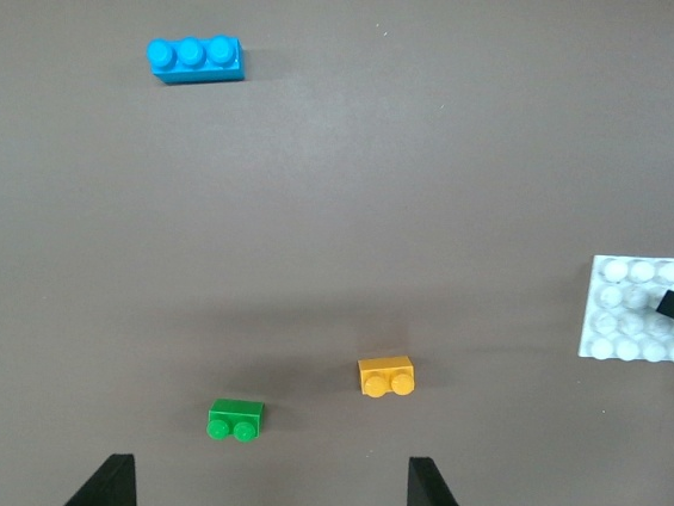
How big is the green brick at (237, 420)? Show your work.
True size ≈ 6.6 cm
Edge pixels: (207, 418), (262, 422)
Size in the image = sqrt((262 - 207)^2 + (422 - 418)^2) = 55 px
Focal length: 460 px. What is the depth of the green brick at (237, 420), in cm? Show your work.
Depth = focal length * true size / size in the image = 460 * 6.6 / 55 = 55.2 cm
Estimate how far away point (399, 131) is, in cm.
52.8
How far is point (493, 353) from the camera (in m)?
0.576
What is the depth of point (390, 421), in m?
0.597
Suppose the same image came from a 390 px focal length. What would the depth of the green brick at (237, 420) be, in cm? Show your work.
Depth = focal length * true size / size in the image = 390 * 6.6 / 55 = 46.8 cm
